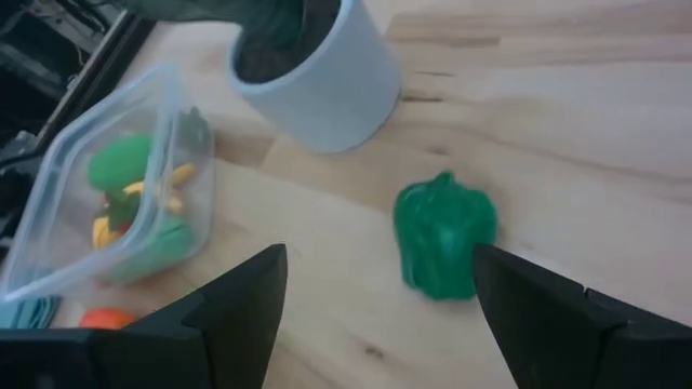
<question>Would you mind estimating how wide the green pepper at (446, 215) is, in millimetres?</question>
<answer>43 millimetres</answer>
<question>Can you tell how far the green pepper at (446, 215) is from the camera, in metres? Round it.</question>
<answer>0.15 metres</answer>
